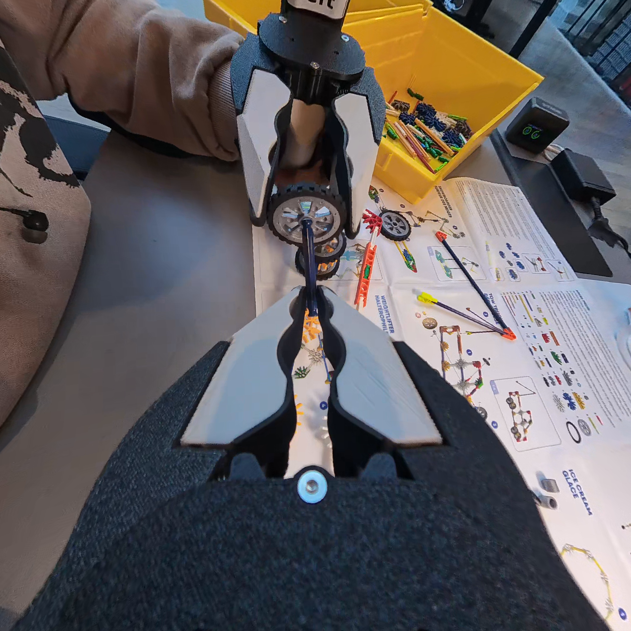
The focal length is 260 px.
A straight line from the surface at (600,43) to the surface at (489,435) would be 626.8 centimetres long.
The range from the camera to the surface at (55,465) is 17.0 centimetres.
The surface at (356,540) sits 4.5 centimetres from the camera.
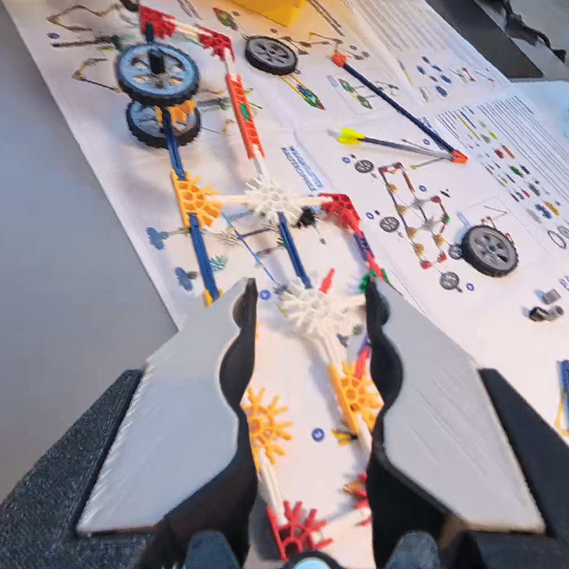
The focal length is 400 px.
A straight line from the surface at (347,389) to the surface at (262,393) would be 4.6 centimetres long.
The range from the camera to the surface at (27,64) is 29.5 centimetres.
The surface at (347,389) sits 20.7 centimetres from the camera.
